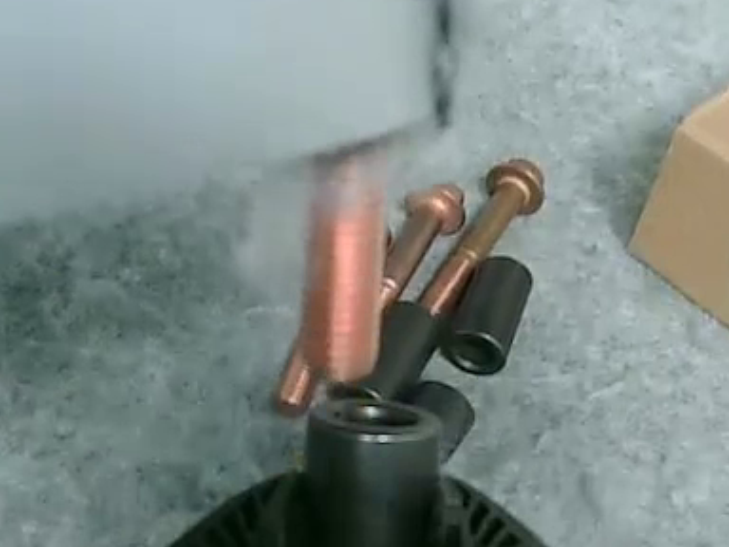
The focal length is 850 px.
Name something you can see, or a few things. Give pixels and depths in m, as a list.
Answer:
- sleeve (367, 546): 0.114 m

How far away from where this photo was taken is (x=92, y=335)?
0.23 metres

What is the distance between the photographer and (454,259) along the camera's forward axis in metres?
0.26

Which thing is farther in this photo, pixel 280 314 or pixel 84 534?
pixel 280 314

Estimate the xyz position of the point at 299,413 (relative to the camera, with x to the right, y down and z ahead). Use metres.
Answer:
(-0.017, 0.036, 0.220)

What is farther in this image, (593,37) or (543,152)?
(593,37)

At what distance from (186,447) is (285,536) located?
0.10 metres

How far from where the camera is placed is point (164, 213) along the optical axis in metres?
0.27

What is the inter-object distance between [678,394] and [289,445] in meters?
0.11

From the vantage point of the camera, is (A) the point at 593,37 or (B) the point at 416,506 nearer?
(B) the point at 416,506

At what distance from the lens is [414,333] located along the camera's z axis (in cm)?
22.6

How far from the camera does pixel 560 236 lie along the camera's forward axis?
277mm

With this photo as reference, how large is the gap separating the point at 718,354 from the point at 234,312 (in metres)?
0.14

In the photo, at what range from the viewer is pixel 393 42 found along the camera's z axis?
83 millimetres

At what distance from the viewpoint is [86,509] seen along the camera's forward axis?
7.83 inches

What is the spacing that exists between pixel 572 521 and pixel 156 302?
128 mm

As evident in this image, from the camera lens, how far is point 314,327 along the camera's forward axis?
0.10m

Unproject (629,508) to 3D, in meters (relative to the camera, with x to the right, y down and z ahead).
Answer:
(0.066, 0.058, 0.206)
